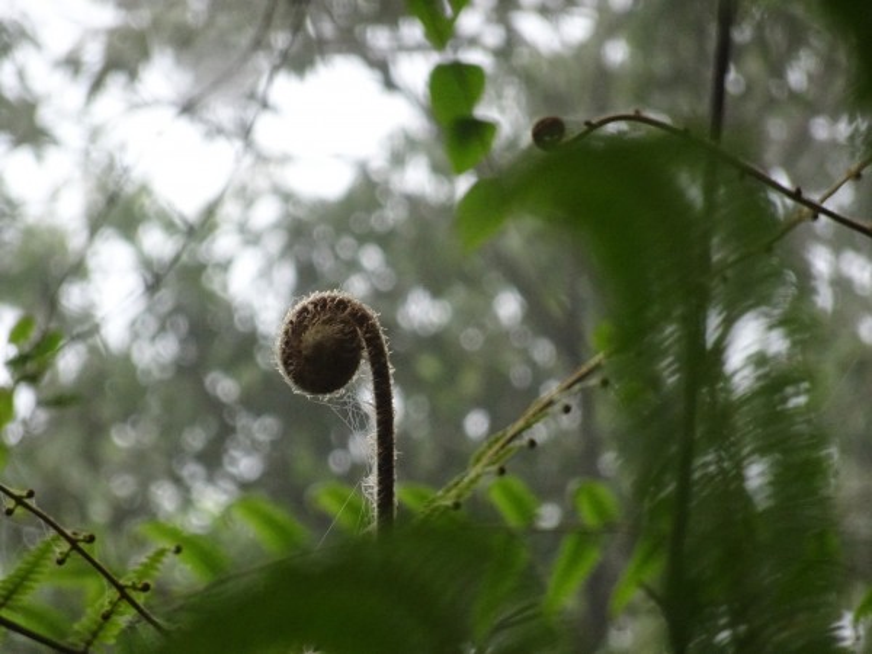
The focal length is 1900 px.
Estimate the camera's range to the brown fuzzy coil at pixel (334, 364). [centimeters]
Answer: Around 80.4 centimeters.
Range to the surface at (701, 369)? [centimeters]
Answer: The surface at (701, 369) sits about 64.1 centimeters away.
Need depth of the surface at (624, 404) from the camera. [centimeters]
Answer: Roughly 66.2 centimeters.
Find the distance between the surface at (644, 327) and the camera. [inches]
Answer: Roughly 24.6 inches from the viewpoint.
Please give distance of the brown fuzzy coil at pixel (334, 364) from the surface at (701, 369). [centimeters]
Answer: Roughly 21.0 centimeters.
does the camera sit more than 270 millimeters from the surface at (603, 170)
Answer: yep
